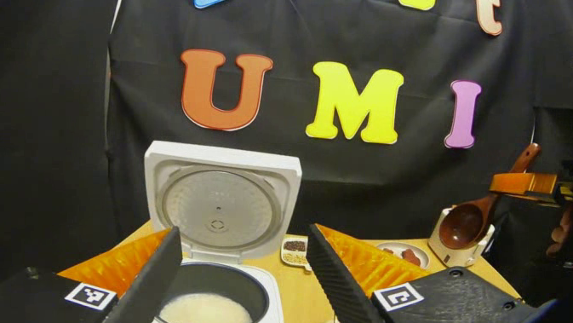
- pixel 284,298 depth: 21.9 in
- farther item, pixel 200,252 vs pixel 332,81: pixel 332,81
- pixel 67,141 camera distance: 26.9 in
- pixel 117,285 range from camera: 3.2 in
- d(pixel 284,298, pixel 332,81): 29.9 in
- Euclidean distance pixel 67,141 to pixel 200,252: 25.5 in
- depth to pixel 105,41: 28.3 in
